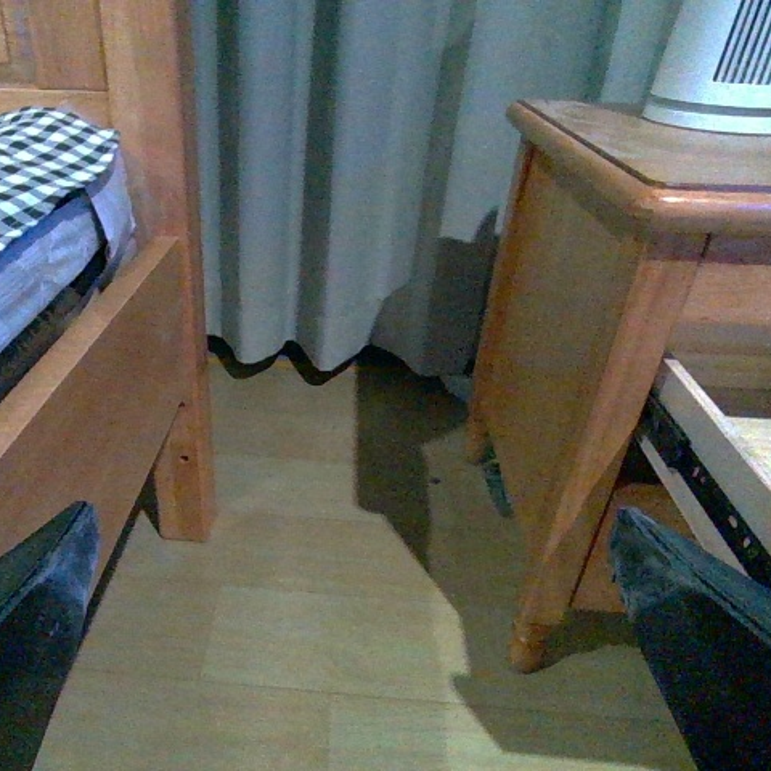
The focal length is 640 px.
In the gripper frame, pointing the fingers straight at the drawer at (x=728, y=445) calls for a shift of 24cm right and 14cm down.
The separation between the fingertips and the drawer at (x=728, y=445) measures 36cm.
